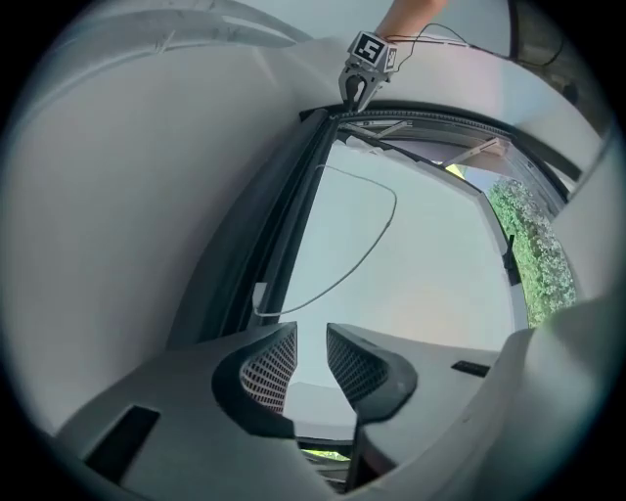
(1) So how far away from us is pixel (288, 194) in this picture in millimetres? Roughly is fine.
Solution: 205 mm
(2) I want the one farther from the camera, pixel (351, 308) or pixel (264, 218).
Solution: Pixel (351, 308)
(3) How much more distant than pixel (254, 172) is pixel (382, 183) in millimetres? Roughly is fine.
Solution: 99 mm
(4) Tell me the distance from the camera to pixel (193, 263). [millimetres] Roughly is fine.
Solution: 192 mm
(5) Compute the depth of pixel (237, 245) in camera coordinates. [millimetres] Roughly is fine.
Solution: 146 mm
